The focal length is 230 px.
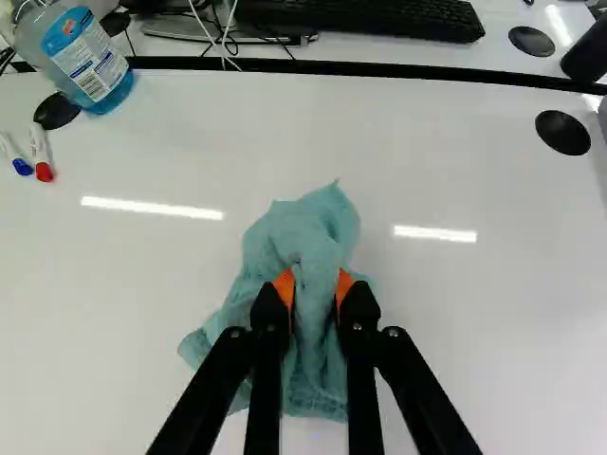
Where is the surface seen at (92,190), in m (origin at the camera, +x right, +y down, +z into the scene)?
(-0.309, -0.065, 0.313)

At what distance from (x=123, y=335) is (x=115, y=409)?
7.1 cm

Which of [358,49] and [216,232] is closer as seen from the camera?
[216,232]

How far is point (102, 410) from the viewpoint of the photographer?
0.221 metres

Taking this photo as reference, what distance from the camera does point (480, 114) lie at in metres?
0.349

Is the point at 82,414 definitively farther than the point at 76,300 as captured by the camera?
No

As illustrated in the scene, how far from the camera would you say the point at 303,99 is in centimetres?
36.3

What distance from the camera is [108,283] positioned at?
26.9 centimetres

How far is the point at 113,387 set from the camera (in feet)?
0.751

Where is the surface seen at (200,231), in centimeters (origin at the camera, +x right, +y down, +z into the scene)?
(-14.3, -0.6, 29.0)

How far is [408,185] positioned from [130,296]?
376 mm

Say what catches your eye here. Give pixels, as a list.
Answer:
- green towel [302, 232]

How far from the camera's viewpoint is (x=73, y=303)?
0.261 m

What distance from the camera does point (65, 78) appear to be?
29.8 centimetres

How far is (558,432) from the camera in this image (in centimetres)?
21.3

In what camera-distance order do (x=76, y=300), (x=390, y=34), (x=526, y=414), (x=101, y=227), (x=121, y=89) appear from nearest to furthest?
1. (x=526, y=414)
2. (x=76, y=300)
3. (x=101, y=227)
4. (x=121, y=89)
5. (x=390, y=34)

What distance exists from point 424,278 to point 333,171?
0.182 m

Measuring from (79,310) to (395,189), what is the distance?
1.373 ft
